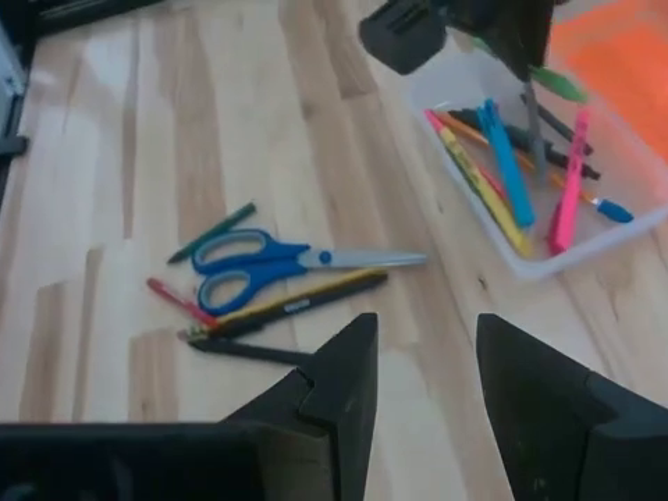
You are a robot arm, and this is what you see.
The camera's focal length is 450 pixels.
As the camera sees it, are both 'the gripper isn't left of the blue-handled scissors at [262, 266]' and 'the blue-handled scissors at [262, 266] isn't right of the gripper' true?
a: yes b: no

a: yes

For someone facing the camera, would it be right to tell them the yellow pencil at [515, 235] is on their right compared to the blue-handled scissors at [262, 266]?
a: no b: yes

a: no

